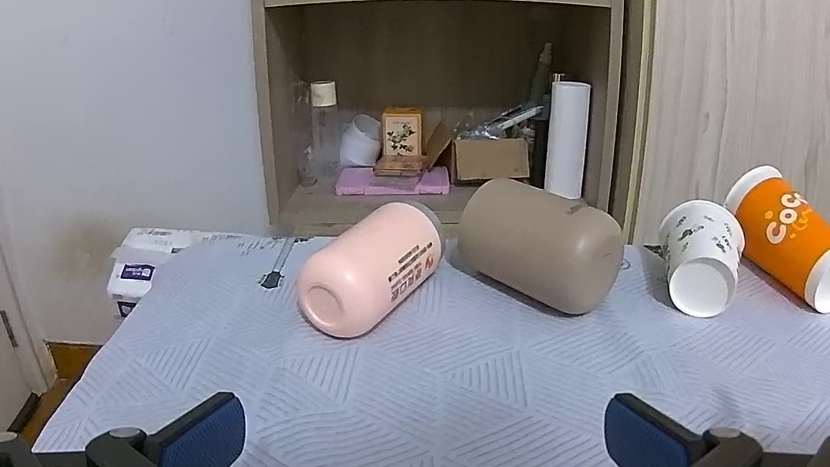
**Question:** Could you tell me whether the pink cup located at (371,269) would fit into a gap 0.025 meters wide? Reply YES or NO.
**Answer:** NO

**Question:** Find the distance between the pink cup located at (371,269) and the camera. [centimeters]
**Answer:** 34.5 centimeters

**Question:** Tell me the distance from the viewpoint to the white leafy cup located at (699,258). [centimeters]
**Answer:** 36.0 centimeters

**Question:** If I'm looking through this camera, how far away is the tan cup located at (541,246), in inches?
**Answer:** 14.4 inches

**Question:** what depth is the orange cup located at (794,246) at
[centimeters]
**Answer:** 38.9 centimeters

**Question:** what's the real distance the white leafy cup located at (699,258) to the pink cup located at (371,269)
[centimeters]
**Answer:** 22.6 centimeters

